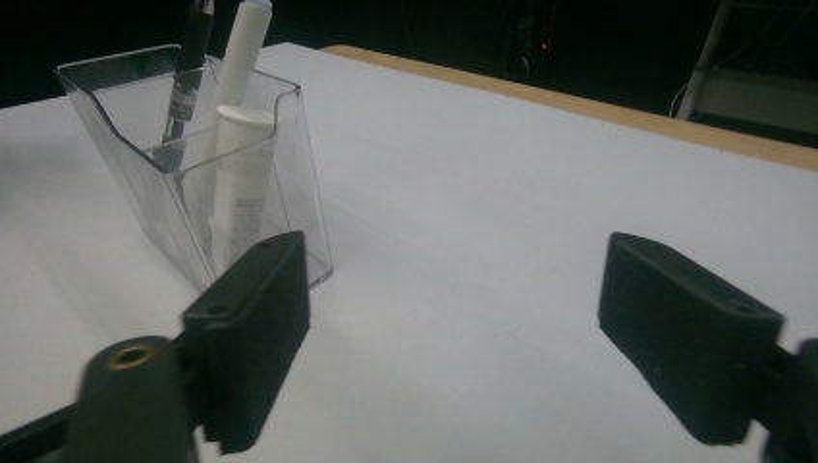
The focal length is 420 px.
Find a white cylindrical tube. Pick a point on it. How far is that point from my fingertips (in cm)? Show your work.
Where the fingertips would meet: pixel (442, 255), depth ~ 11.2 cm
White cylindrical tube: pixel (245, 124), depth ~ 19.2 cm
Ahead = object depth - fingertip depth = 19.2 - 11.2 = 8.0 cm
Right of the fingertips ~ -8.4 cm
Down from the fingertips ~ -5.6 cm
Distance = sqrt(ahead**2 + right**2 + down**2) = sqrt(8.0**2 + (-8.4)**2 + (-5.6)**2) = 12.9 cm
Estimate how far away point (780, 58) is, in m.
1.57
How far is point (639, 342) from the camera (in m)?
0.09
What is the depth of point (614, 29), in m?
1.78
